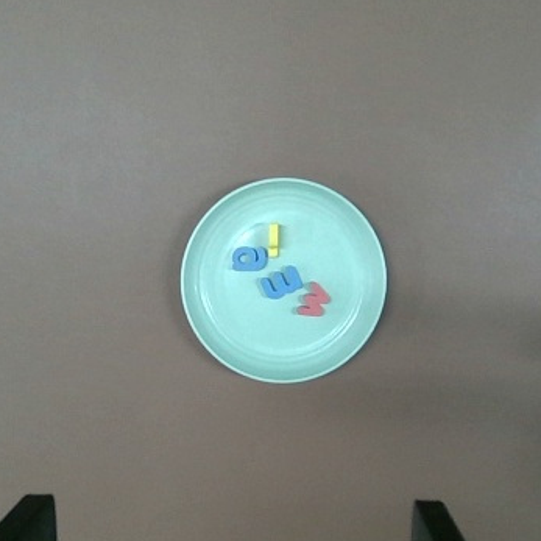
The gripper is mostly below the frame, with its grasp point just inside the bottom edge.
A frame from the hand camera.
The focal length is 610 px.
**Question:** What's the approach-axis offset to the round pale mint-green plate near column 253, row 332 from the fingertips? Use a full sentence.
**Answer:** Measured along the approach axis, the fingertips are short of the round pale mint-green plate near column 253, row 332 by 449 mm.

